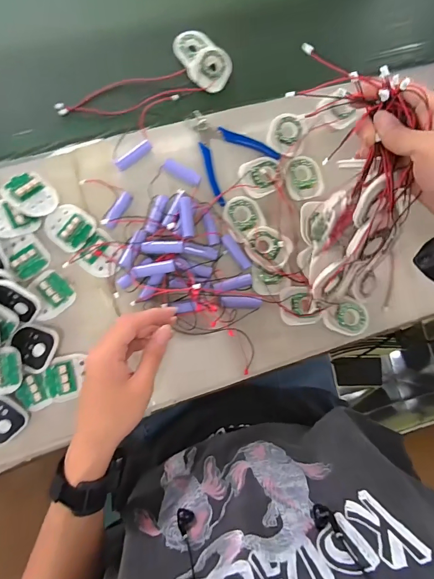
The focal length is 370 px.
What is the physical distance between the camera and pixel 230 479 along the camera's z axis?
1.223 ft

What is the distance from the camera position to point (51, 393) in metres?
0.414

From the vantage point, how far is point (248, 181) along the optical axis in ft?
1.565

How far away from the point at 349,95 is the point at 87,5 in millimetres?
615

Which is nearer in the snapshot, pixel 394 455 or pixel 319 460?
pixel 319 460

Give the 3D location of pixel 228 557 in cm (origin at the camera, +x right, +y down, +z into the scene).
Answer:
(0.9, 20.2, 27.6)

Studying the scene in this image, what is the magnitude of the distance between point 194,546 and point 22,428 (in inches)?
9.35

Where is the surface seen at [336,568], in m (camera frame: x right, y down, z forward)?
(0.077, 0.181, 0.238)

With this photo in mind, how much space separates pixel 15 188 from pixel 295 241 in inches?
13.50

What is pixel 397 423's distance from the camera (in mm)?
1093

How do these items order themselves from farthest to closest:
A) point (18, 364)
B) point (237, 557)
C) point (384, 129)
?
point (18, 364)
point (384, 129)
point (237, 557)

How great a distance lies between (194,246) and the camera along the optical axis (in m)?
0.458

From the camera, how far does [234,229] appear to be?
46.0 centimetres

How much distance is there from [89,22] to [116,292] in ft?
1.870

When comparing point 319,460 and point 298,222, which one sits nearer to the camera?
point 319,460

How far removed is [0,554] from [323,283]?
23.27 inches

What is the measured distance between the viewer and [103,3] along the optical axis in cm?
66.9

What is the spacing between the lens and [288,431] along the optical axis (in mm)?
451

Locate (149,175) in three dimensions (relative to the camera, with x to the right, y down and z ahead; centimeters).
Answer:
(-8.6, -14.5, 46.6)

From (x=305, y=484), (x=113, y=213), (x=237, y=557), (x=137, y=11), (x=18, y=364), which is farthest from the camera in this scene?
(x=137, y=11)

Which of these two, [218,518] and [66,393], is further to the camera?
[66,393]

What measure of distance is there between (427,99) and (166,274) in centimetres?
30.3

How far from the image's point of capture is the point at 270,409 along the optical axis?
518 millimetres
